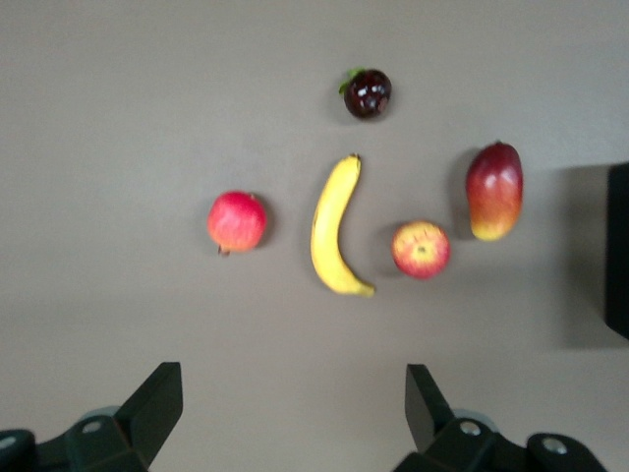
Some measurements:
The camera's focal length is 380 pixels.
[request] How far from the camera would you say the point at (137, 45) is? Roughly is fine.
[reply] I'd estimate 53 cm.
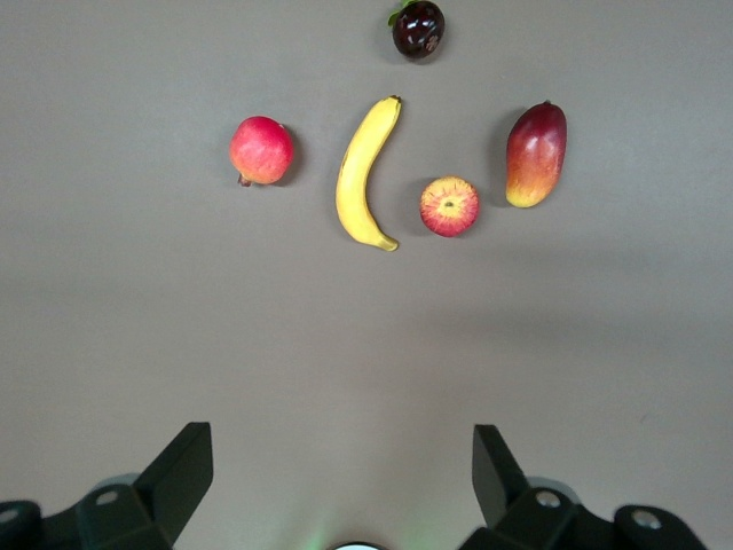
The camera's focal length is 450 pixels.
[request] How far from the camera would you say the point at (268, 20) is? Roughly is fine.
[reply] I'd estimate 55 cm.
